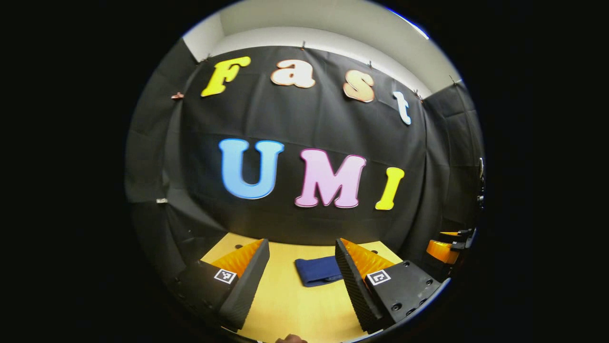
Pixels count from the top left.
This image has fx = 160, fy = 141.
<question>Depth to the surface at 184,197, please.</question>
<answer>68.2 cm</answer>
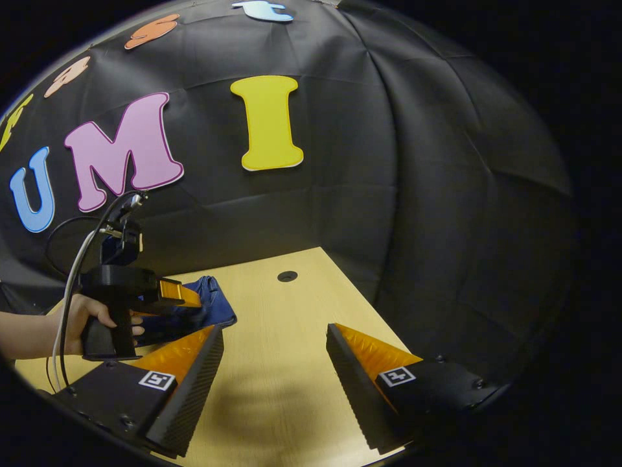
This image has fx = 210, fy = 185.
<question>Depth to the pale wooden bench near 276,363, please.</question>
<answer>28.5 cm</answer>
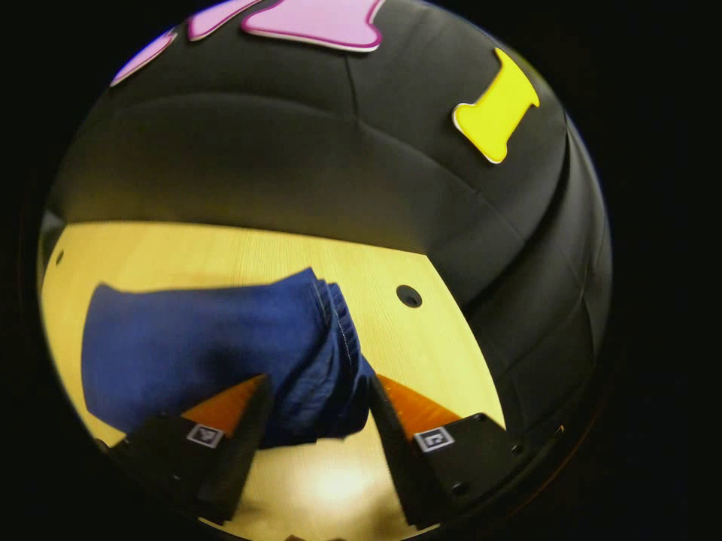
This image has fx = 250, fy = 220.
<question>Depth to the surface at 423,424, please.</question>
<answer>8.0 cm</answer>
